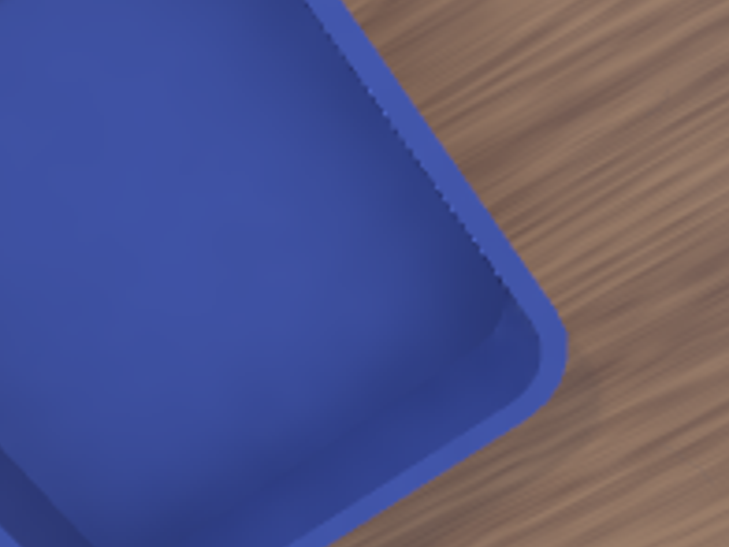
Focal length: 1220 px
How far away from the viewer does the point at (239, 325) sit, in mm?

It's 272 mm away.

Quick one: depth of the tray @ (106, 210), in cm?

Estimated at 25.6 cm.

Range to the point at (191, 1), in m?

Depth: 0.243 m.

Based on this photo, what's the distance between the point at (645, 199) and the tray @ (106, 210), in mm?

Around 119 mm.

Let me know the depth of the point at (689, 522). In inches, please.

Roughly 12.4 in from the viewpoint.

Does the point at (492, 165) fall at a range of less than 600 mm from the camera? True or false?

True.

